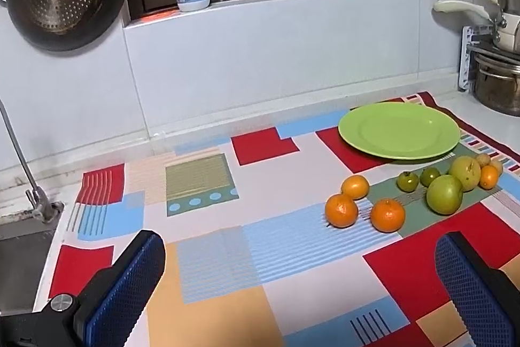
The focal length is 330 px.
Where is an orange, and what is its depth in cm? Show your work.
Position in the image: (388, 214)
Opposite edges: (387, 198), (387, 232)
Size in pixels = 232 - 198 = 34 px
Actual size ≈ 4.0 cm
Distance = focal length · actual size / size in pixels = 330 · 4.0 / 34 = 38.8 cm
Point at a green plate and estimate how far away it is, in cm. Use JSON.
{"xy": [385, 130], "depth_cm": 59.2}
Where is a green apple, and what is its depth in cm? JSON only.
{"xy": [444, 195], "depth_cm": 36.6}
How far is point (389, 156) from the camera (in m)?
0.48
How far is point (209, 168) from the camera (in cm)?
53.1
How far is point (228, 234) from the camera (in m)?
0.39
